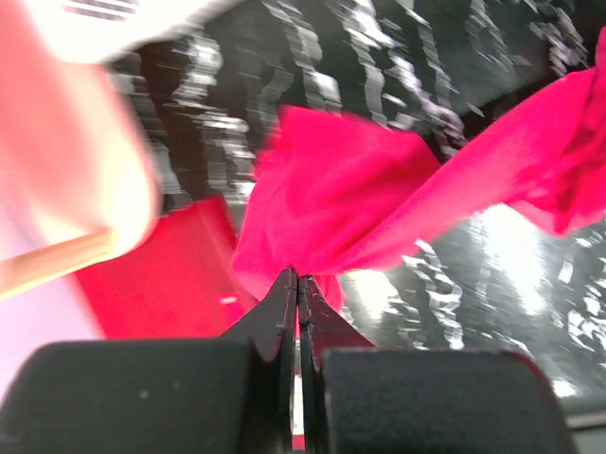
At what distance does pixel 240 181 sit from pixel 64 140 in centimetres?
19.5

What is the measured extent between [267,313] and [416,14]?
12.33 inches

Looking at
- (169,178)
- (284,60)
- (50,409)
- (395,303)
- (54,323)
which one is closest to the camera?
(50,409)

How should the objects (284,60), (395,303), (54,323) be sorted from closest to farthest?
(284,60) < (395,303) < (54,323)

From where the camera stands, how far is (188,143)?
15.31 inches

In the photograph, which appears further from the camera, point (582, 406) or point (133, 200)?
point (133, 200)

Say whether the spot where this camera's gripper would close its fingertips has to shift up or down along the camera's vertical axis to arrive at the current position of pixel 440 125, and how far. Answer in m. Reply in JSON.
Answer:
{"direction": "up", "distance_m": 0.113}

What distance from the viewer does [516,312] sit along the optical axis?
35.0 centimetres

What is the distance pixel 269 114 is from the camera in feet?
1.183

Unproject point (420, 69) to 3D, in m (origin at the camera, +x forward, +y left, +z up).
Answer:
(0.319, -0.101, 0.140)

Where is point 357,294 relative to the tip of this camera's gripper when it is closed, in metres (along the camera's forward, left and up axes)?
(0.236, -0.057, -0.048)

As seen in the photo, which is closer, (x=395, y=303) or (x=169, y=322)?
(x=395, y=303)

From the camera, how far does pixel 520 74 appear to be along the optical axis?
0.301 metres

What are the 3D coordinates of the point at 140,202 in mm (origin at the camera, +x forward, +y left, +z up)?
(387, 172, 29)

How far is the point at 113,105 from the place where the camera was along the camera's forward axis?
1.211 ft

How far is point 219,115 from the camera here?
14.70 inches

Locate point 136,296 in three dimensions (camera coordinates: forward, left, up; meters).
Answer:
(0.453, 0.207, -0.082)

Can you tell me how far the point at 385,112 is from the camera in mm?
334

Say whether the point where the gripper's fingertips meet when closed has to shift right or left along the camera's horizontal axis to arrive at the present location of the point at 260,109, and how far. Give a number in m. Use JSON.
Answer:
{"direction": "left", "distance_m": 0.041}

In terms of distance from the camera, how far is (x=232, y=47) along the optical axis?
353mm

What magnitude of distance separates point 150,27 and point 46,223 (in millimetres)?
274

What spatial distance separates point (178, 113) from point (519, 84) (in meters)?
0.320

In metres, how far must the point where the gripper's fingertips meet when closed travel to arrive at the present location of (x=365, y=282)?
0.241

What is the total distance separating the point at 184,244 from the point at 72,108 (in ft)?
0.595

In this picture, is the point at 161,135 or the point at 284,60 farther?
the point at 161,135

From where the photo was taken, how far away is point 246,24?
1.130 ft
